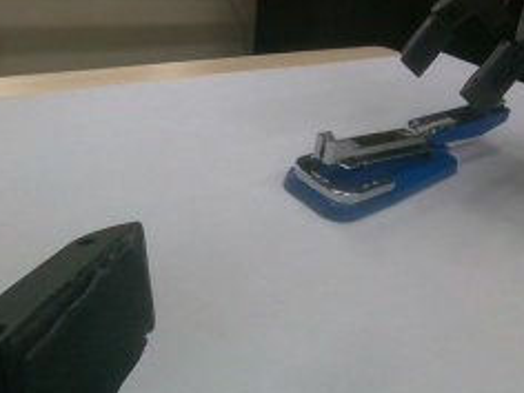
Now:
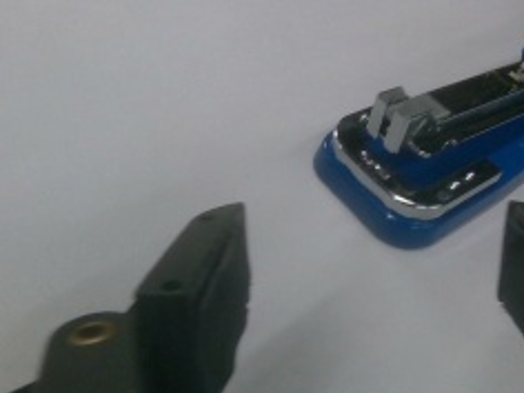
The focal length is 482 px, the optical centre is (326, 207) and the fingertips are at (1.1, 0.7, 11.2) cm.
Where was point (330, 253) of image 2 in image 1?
[292, 228]
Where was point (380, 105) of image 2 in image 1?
[320, 138]
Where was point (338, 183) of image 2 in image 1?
[298, 191]
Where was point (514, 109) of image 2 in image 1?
[403, 150]
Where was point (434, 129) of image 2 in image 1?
[352, 157]
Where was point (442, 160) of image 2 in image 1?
[360, 174]
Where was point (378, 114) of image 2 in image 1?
[318, 144]
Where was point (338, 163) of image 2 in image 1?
[298, 179]
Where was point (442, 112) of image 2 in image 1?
[356, 145]
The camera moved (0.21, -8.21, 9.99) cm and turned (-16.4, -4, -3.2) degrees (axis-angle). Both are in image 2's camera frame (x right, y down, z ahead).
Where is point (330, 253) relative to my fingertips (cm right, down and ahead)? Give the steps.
Same point in image 1: (292, 228)
Lens distortion: small
Without the rotation = (292, 228) rotated by (16.4, 4, 3.2) degrees = (328, 87)
Shift in y = 87 − 253 = -166 px
Pixels from centre = 87 − 207 = -120 px
Depth = (focal length × move down − pixels from centre × move ahead) ÷ shift = (482 × (-8.21) − (-120) × 9.99) ÷ (-166) = (-3957.22 − (-1198.8)) ÷ (-166) = -2758.42 ÷ (-166) = 16.6 cm
Right of the camera = (x − centre x) × depth ÷ focal length = (330 − 326) × 16.6 ÷ 482 = 0.1 cm
Down from the camera = (y − centre y) × depth ÷ focal length = (253 − 207) × 16.6 ÷ 482 = 1.6 cm
Offset = (right, down, depth) − fingertips = (0.1, 1.6, 16.6) − (1.1, 0.7, 11.2) = (-1.0, 0.9, 5.4) cm
If I closed now, would that point be between the fingertips? no
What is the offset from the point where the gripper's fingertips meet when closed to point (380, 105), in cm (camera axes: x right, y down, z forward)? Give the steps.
Same point in image 1: (320, 138)
Lens distortion: small
Without the rotation = (320, 138) rotated by (16.4, 4, 3.2) degrees = (363, -13)
Shift in y = -13 − 105 = -118 px
Pixels from centre = -13 − 207 = -220 px
Depth = (focal length × move down − pixels from centre × move ahead) ÷ shift = (482 × (-8.21) − (-220) × 9.99) ÷ (-118) = (-3957.22 − (-2197.8)) ÷ (-118) = -1759.42 ÷ (-118) = 14.9 cm
Right of the camera = (x − centre x) × depth ÷ focal length = (380 − 326) × 14.9 ÷ 482 = 1.7 cm
Down from the camera = (y − centre y) × depth ÷ focal length = (105 − 207) × 14.9 ÷ 482 = -3.2 cm
Offset = (right, down, depth) − fingertips = (1.7, -3.2, 14.9) − (1.1, 0.7, 11.2) = (0.6, -3.9, 3.7) cm
If I closed now, would that point be between the fingertips? no
